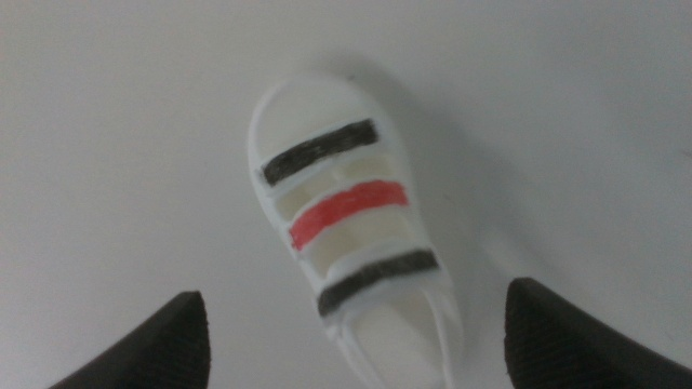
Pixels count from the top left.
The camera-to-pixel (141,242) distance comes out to 189 millimetres.
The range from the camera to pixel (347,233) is 146 millimetres.
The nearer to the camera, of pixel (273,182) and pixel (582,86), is pixel (273,182).
